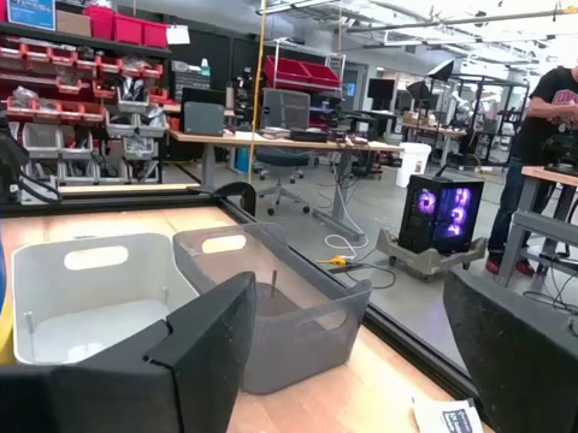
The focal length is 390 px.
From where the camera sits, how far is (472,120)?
14.248ft

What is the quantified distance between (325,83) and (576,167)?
2.240 m

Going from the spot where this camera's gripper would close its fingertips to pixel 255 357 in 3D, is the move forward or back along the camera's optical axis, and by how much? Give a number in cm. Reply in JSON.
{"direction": "forward", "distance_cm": 21.1}

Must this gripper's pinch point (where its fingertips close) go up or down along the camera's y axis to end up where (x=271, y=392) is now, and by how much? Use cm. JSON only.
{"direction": "down", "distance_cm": 13.7}

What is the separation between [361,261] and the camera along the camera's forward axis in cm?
245.6

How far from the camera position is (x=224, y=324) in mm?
79

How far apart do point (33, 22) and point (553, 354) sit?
6.575 ft

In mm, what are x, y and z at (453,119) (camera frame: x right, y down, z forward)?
(1925, -1134, 4449)

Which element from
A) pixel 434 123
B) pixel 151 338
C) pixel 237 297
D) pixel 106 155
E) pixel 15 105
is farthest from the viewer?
pixel 434 123

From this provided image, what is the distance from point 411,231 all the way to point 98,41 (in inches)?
73.15

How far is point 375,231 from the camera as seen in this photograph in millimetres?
2987

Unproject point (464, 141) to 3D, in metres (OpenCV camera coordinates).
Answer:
(2.034, -0.872, 4.402)

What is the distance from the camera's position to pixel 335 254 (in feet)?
8.283

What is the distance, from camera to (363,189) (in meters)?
4.180

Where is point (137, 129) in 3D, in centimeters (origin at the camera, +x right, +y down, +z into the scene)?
(-74.5, -43.2, 197.0)

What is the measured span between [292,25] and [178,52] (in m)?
1.656

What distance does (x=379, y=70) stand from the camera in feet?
15.886

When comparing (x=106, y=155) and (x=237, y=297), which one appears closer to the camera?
(x=237, y=297)

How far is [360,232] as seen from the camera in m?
2.788

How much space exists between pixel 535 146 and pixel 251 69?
2631 millimetres

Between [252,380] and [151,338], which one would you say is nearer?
[151,338]

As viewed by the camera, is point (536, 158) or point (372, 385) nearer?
point (372, 385)

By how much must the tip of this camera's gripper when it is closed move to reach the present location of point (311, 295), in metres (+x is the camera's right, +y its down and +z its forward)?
(0.011, 0.076, 0.361)

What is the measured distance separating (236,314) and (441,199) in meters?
2.259

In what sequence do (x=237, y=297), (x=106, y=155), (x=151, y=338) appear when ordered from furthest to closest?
(x=106, y=155) > (x=237, y=297) > (x=151, y=338)

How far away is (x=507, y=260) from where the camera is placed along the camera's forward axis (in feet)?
6.778

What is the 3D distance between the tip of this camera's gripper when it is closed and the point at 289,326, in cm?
22.5
